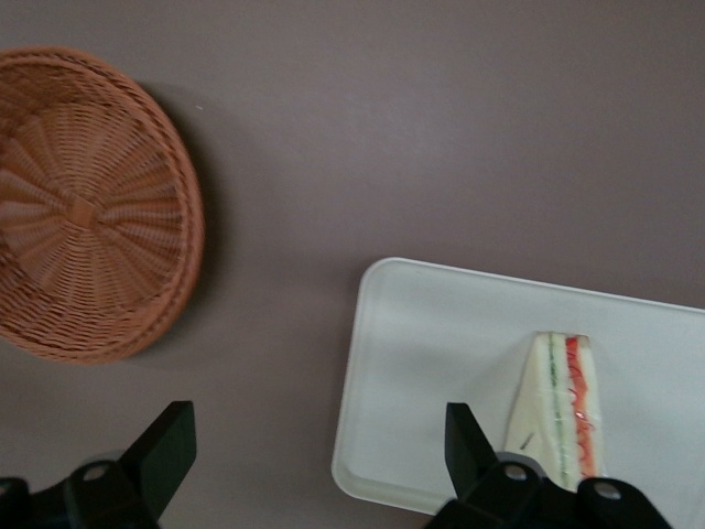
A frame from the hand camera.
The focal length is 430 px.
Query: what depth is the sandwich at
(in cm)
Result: about 36.1 cm
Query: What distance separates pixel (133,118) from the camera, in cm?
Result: about 40.7 cm
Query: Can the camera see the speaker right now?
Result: no
